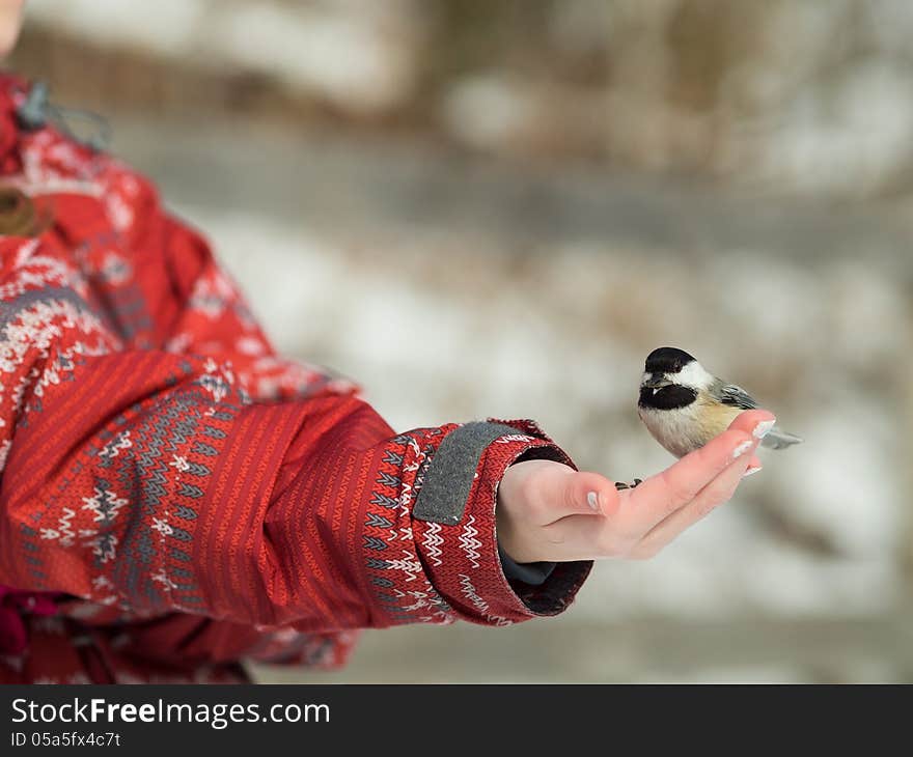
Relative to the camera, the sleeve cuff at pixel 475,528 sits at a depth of 93.5 centimeters.
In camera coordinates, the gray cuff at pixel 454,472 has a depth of 94.2 centimeters.
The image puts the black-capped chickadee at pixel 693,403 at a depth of 91.9 centimeters.
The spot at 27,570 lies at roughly 103.2 centimeters from the camera.
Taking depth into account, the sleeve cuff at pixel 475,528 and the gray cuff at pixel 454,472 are 3.4 centimeters apart.
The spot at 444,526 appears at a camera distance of 94.0 centimeters.
